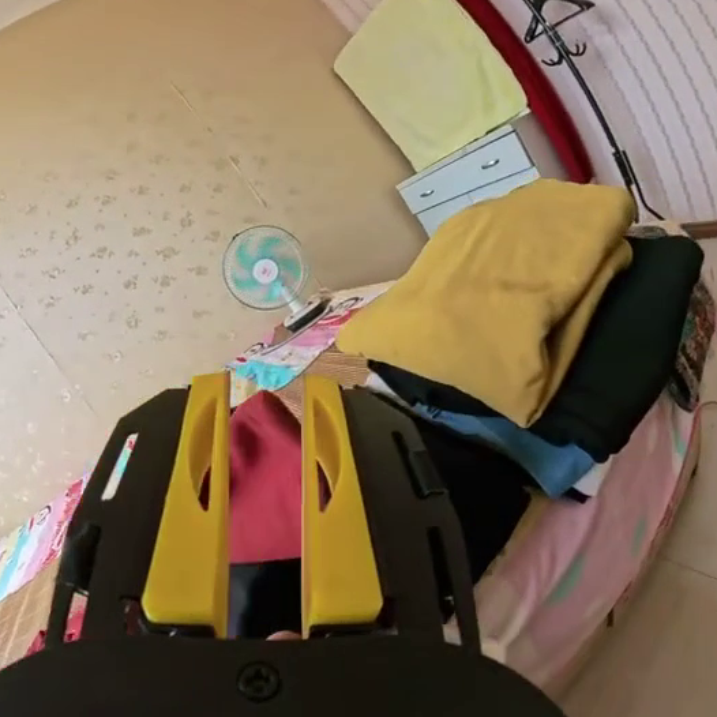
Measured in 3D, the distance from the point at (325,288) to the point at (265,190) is 0.67 m.
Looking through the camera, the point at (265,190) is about 2.05 m away.
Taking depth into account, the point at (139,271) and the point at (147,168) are 0.60 m apart.
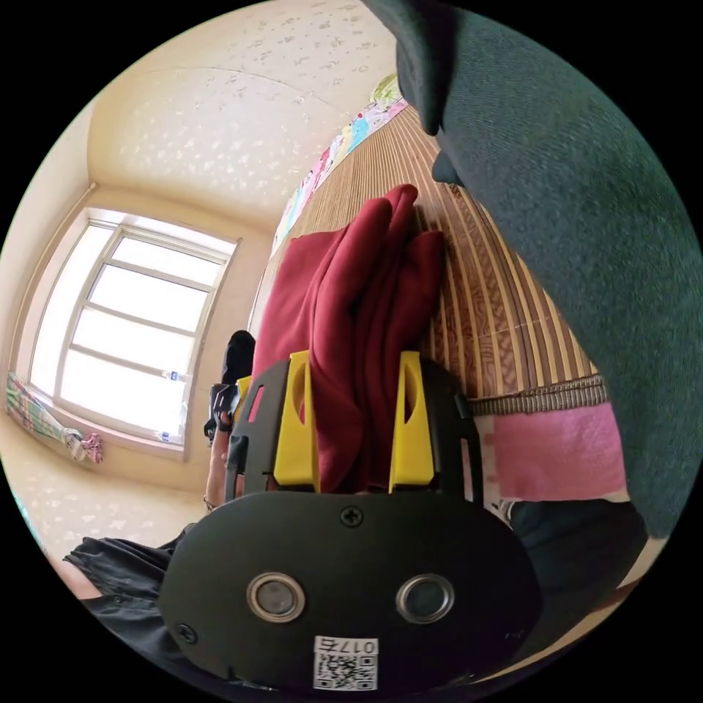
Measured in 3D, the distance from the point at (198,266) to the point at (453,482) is 2.61 m.
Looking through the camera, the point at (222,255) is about 1.84 m away.
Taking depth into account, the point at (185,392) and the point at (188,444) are 0.43 m apart.
